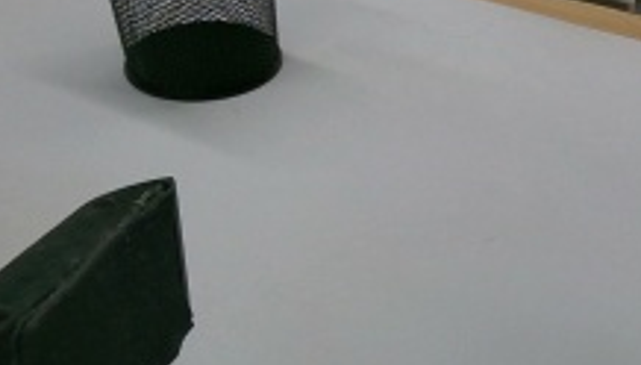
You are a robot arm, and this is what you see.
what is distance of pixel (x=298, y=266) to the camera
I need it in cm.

23.4 cm

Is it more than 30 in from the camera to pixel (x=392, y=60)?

no

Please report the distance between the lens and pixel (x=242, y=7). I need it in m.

0.309 m

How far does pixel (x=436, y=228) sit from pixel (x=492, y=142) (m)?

0.068 m

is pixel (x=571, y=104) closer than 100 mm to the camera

no

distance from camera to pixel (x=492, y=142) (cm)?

29.2 cm

